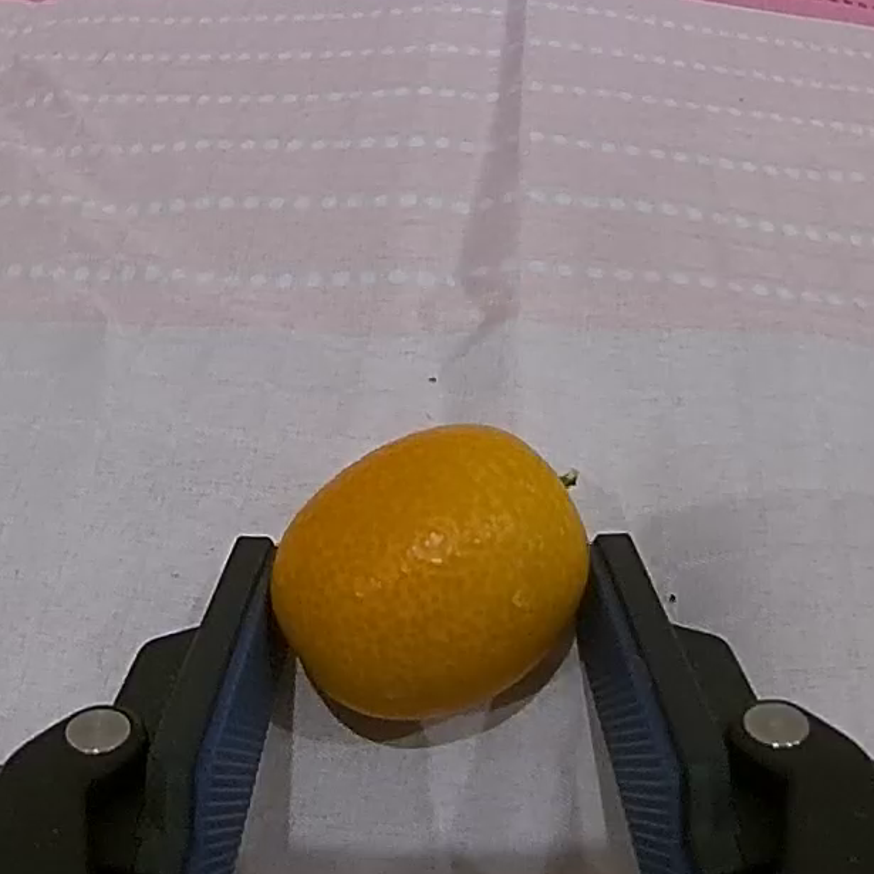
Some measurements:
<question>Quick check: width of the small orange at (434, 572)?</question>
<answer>4 centimetres</answer>
